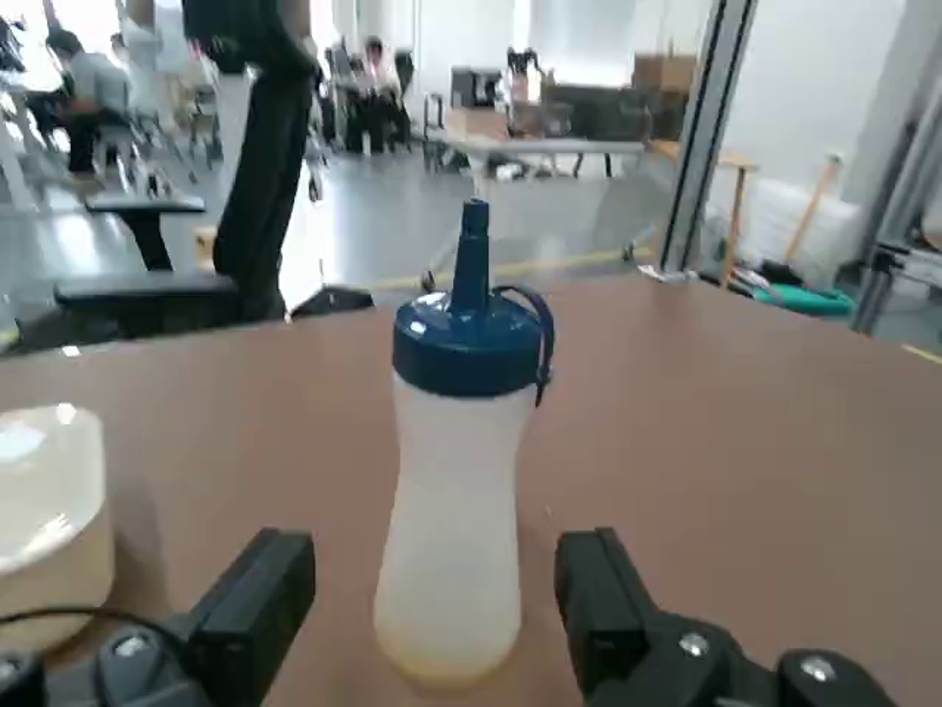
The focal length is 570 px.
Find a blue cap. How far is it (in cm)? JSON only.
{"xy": [465, 342], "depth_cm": 18.5}
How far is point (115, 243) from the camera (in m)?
3.163
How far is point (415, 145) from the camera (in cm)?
577.3
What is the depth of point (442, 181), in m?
5.281
